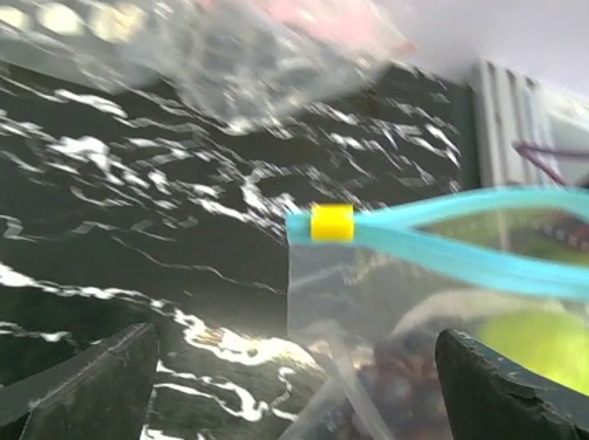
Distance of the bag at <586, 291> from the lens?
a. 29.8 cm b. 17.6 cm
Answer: b
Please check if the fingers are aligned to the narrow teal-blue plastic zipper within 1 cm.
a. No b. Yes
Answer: a
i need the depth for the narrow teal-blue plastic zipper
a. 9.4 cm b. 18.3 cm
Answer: b
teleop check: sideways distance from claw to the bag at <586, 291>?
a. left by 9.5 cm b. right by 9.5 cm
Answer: b
